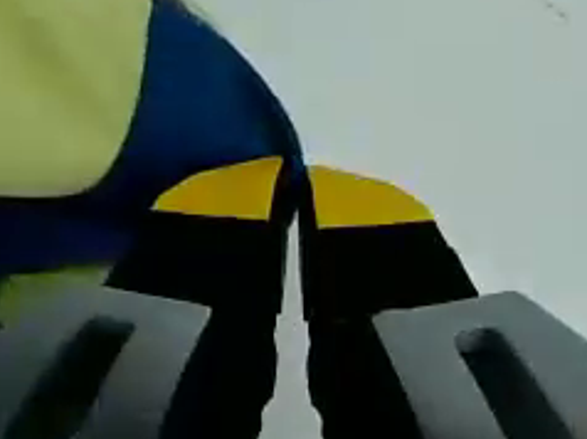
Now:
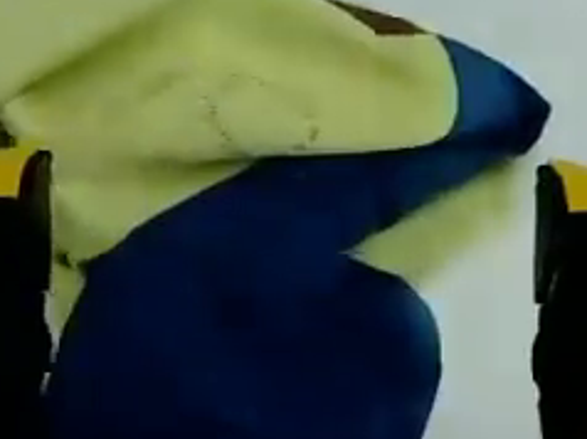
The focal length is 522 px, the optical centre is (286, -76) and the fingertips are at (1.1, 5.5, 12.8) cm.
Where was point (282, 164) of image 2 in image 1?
out of view
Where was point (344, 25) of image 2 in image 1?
out of view
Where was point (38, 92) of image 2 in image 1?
out of view
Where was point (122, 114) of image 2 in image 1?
out of view
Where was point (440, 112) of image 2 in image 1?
[92, 138]
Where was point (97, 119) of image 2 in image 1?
out of view
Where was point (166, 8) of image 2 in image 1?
out of view
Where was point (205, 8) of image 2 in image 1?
out of view
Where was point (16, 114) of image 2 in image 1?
out of view
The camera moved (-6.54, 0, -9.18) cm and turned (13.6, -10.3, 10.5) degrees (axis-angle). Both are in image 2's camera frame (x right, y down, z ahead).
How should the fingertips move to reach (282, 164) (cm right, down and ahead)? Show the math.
In image 1: out of view, so can't triangulate
Estimated depth ≈ 15.2 cm
Right of the camera ≈ -0.1 cm
Down from the camera ≈ 7.5 cm
From the fingertips = (right, down, depth) - fingertips = (-0.1, 7.5, 15.2) - (1.1, 5.5, 12.8) = (-1.2, 2.0, 2.4) cm
Between the fingers? no
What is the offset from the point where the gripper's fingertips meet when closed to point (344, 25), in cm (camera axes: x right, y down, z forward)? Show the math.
In image 1: out of view, so can't triangulate
Estimated depth ≈ 19.4 cm
Right of the camera = (x - centre x) × depth / focal length = (344 - 286) × 19.4 / 522 = 2.2 cm
Down from the camera = (y - centre y) × depth / focal length = (25 - (-76)) × 19.4 / 522 = 3.8 cm
From the fingertips = (right, down, depth) - fingertips = (2.2, 3.8, 19.4) - (1.1, 5.5, 12.8) = (1.1, -1.7, 6.6) cm
Between the fingers? no
